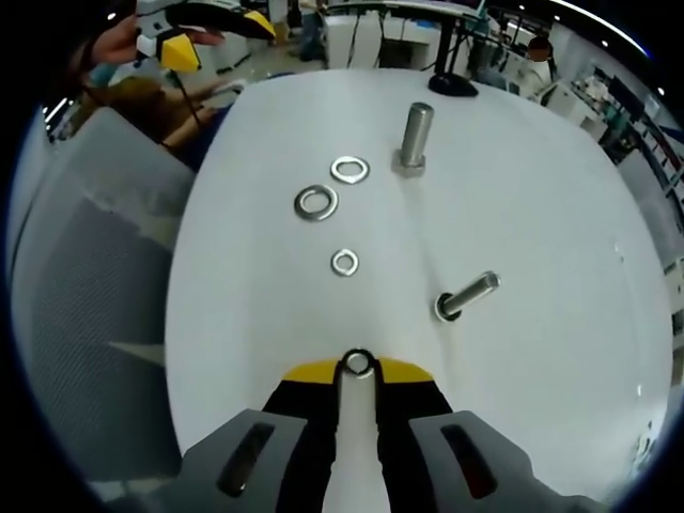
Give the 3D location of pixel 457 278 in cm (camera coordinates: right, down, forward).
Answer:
(7.8, 1.3, 15.1)

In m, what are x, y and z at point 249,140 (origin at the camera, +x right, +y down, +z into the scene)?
(-0.122, -0.145, 0.227)

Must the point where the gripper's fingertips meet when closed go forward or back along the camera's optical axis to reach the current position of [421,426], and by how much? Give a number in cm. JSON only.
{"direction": "back", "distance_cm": 7.2}

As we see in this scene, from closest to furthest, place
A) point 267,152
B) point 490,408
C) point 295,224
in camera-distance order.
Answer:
point 490,408 < point 295,224 < point 267,152

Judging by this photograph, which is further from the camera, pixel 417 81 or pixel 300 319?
pixel 417 81

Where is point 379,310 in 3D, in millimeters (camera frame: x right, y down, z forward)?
(19, 32, 143)

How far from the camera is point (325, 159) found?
20.3 centimetres

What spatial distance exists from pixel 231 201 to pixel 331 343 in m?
0.154

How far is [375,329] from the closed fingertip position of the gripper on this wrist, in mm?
25

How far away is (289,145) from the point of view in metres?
0.216

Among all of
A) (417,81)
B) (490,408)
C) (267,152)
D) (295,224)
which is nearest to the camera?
(490,408)

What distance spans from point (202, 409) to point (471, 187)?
29.7 centimetres

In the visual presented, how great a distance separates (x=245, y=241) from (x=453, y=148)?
236mm

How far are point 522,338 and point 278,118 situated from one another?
0.356m

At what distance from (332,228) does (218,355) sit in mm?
127

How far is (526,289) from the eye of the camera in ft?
0.476

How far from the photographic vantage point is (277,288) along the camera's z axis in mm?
150

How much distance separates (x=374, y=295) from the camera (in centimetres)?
14.7

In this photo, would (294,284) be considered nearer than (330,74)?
Yes

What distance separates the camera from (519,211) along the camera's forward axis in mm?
179

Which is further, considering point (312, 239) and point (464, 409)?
point (312, 239)

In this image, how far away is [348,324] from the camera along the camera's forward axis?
13.9 cm

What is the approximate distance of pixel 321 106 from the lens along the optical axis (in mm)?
256

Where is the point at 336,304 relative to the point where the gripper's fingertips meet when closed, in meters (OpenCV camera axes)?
(-0.013, -0.033, 0.019)

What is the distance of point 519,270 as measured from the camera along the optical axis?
152 millimetres

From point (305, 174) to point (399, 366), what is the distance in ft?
0.571

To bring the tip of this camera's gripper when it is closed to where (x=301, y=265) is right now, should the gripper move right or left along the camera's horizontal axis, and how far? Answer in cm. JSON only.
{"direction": "left", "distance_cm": 3.8}
